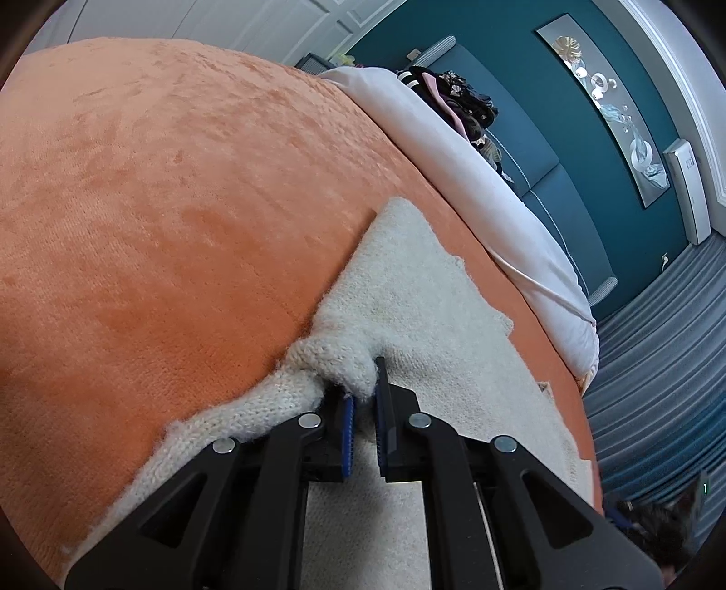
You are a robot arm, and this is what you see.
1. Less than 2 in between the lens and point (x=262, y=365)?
No
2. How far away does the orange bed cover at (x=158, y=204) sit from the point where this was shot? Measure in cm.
8.2 cm
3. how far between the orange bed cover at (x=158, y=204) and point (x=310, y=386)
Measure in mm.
90 mm
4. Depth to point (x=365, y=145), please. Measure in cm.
36.9 cm
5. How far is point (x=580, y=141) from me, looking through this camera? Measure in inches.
45.3 in
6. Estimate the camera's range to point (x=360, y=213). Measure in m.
0.211 m
